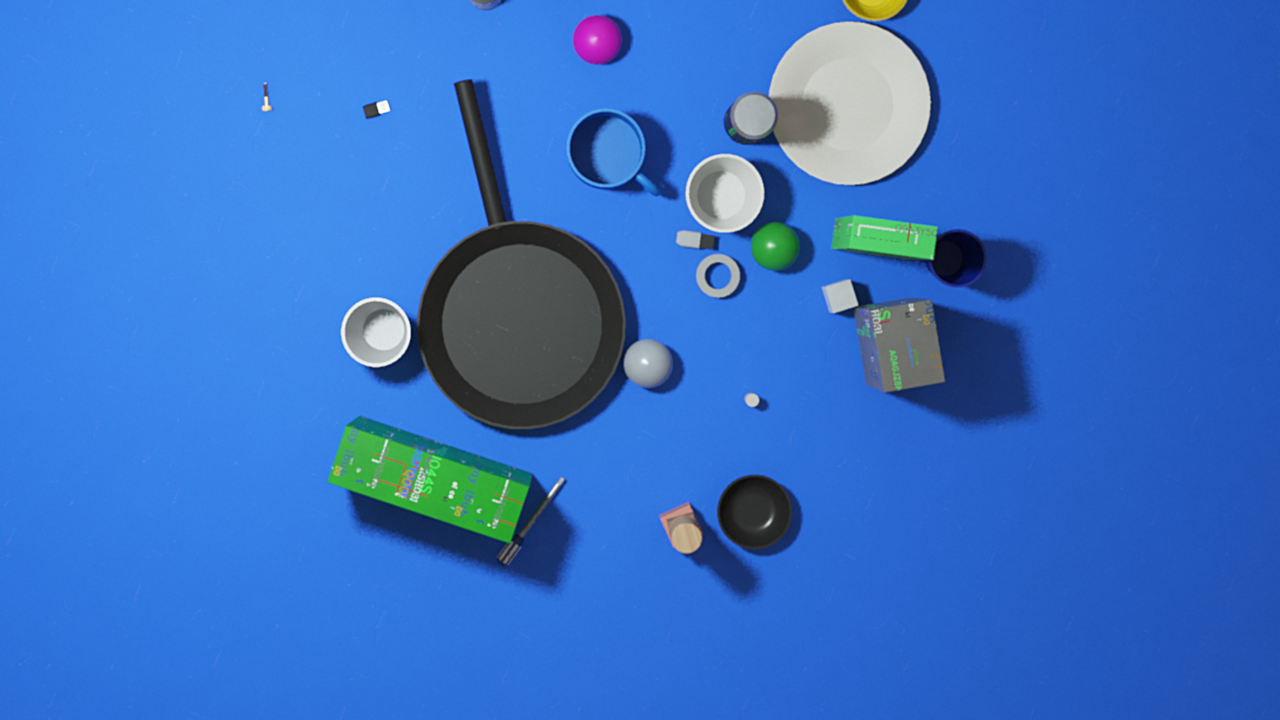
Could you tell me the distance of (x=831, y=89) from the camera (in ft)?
8.826

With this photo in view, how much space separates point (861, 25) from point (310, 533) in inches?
34.34

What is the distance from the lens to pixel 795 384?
270.8cm

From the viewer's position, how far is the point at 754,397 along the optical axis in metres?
2.681

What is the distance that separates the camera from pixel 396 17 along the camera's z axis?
8.784 ft

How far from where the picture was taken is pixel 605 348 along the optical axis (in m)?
2.682

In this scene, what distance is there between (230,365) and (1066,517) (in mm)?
997

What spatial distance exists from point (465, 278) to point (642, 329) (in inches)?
8.46

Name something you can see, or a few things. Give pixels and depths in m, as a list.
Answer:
- block (839, 296): 2.663 m
- pan (517, 311): 2.691 m

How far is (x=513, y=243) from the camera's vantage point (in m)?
2.685

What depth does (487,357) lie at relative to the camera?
8.834 ft

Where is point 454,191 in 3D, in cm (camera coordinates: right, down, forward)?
(-21.6, -19.6, 268.8)

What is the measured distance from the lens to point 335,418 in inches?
106.10

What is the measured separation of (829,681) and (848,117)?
66.3 cm

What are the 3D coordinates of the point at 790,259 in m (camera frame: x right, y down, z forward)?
(0.173, -0.116, 2.655)
